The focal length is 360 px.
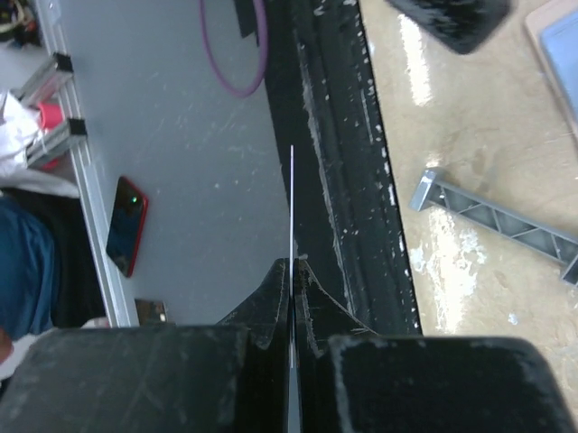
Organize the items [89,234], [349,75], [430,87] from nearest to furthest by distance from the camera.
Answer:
[430,87], [349,75], [89,234]

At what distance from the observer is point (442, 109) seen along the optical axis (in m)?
0.270

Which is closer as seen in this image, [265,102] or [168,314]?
[265,102]

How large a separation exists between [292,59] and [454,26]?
291 millimetres

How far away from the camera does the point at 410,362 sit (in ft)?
0.104

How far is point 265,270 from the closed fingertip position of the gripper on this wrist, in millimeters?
254

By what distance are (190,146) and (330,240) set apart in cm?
22.3

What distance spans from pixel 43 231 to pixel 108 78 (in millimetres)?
476

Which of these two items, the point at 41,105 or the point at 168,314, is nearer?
the point at 168,314

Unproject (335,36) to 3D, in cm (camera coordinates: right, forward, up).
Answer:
(3.4, 30.9, 16.3)

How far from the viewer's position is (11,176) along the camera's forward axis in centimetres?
72.4

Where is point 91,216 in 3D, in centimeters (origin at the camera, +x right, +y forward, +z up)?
(-36.9, 63.5, 0.9)

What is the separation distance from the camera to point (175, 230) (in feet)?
1.599

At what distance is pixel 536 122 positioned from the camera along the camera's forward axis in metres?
0.237

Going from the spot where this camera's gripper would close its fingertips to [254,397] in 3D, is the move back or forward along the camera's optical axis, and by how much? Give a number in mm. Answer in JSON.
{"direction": "back", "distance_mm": 100}

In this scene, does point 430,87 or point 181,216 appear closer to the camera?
point 430,87

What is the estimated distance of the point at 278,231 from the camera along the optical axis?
0.378m

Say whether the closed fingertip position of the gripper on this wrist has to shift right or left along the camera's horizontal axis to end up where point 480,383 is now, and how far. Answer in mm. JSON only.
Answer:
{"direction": "right", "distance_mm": 17}

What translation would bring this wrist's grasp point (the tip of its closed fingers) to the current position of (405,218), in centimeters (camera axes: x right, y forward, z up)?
(9.4, 15.2, 2.1)

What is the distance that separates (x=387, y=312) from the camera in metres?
0.321

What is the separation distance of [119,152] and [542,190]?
54.2 cm

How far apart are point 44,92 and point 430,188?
0.708 metres

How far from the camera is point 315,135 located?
13.09 inches

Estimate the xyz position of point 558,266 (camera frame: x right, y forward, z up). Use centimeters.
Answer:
(18.1, 24.1, -3.1)

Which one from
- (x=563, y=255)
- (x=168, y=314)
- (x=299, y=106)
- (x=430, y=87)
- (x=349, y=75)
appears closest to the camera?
(x=563, y=255)

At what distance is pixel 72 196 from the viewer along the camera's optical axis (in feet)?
2.732

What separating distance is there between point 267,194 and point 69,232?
68.3 cm
